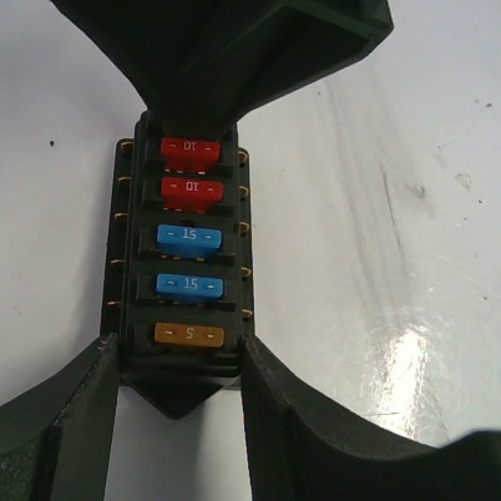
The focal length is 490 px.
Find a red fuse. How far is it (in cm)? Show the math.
Position in the image: (183, 195)
Edge pixels: (161, 192), (222, 198)
Apparent size = √((222 − 161)² + (198 − 192)²) = 61 px
Actual size ≈ 1.9 cm
Depth = focal length × actual size / apparent size = 490 × 1.9 / 61 = 15.3 cm
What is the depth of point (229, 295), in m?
0.14
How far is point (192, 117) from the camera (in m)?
0.14
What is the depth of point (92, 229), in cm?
18.2
